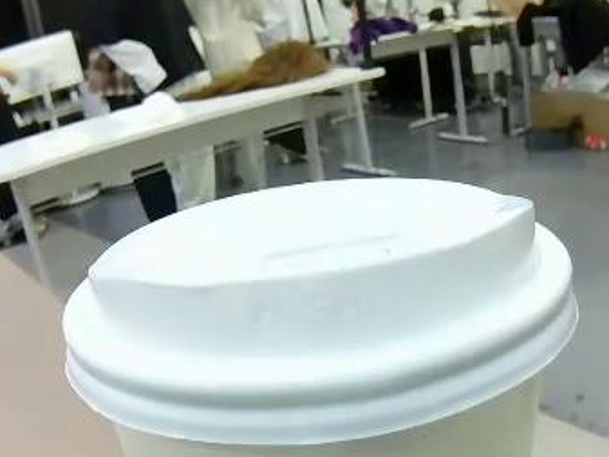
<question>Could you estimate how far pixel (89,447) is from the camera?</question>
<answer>About 0.34 m.</answer>
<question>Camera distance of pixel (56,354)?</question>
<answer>About 0.46 m.</answer>
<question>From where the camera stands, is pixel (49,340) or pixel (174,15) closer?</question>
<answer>Pixel (49,340).</answer>
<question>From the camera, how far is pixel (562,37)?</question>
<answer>About 3.95 m.</answer>
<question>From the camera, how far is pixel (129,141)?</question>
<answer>About 1.51 m.</answer>
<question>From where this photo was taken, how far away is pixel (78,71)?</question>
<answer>About 4.71 m.</answer>
